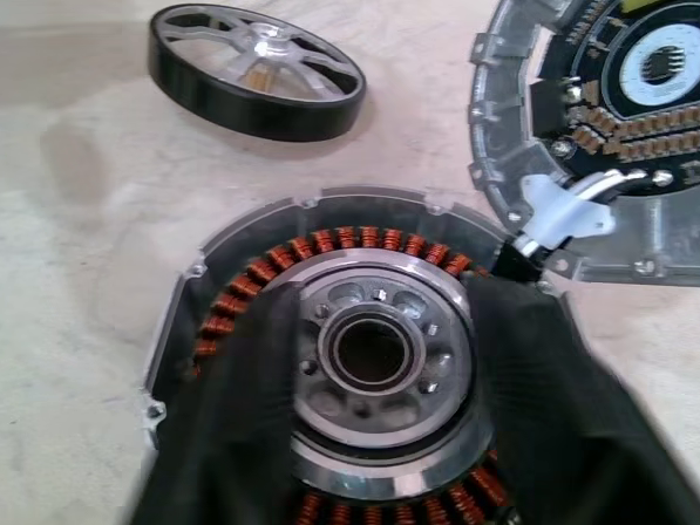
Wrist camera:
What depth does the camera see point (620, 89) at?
About 9.7 cm.
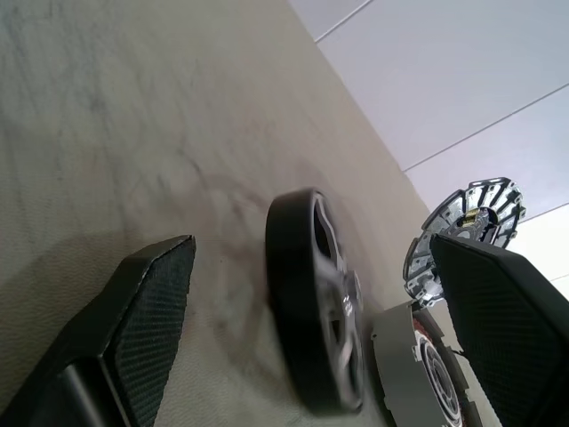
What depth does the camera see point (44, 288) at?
About 7.4 cm.
